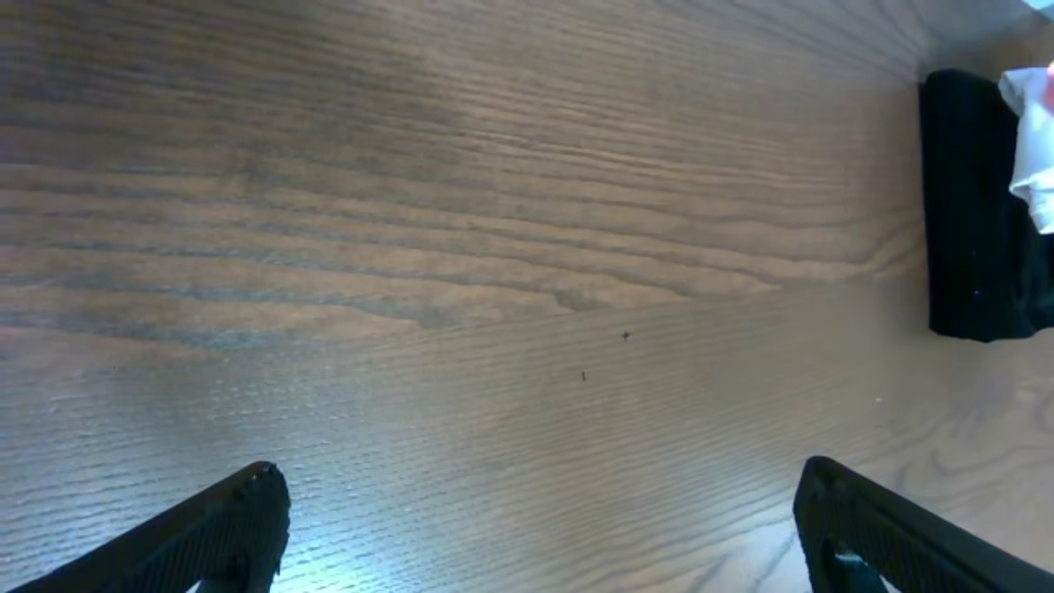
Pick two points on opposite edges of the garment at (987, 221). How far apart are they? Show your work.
True size ≈ 26.0 cm
Opposite edges: (980, 77), (994, 339)
Apparent size = √((994 - 980)² + (339 - 77)²) = 262 px
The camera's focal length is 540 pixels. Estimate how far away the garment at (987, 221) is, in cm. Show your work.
Distance from the camera = focal length · true size / apparent size = 540 · 26.0 / 262 = 53.6 cm
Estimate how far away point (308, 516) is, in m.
0.226
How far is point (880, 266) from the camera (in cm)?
49.3
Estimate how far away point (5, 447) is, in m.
0.177
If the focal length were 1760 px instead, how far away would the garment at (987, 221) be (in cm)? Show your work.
Distance from the camera = focal length · true size / apparent size = 1760 · 26.0 / 262 = 174.7 cm
